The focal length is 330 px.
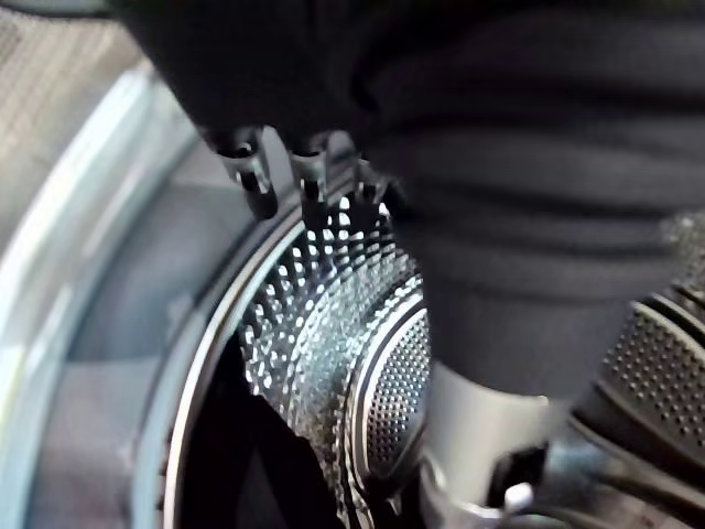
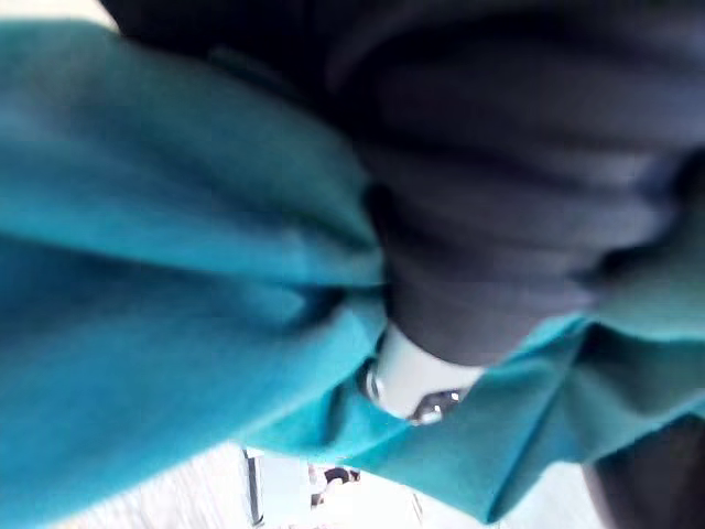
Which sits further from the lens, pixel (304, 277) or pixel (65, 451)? Pixel (304, 277).
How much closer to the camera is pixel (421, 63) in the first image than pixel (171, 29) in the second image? 2.5 centimeters.
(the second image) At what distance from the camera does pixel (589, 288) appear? 6.2 centimeters.
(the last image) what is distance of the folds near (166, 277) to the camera 5.6 centimeters.
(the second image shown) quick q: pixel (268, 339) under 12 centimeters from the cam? Yes.
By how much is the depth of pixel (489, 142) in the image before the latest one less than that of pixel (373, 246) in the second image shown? 2.4 centimeters.
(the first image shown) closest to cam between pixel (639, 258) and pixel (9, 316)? Pixel (639, 258).
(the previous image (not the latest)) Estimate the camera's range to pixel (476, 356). 6.6 centimeters.
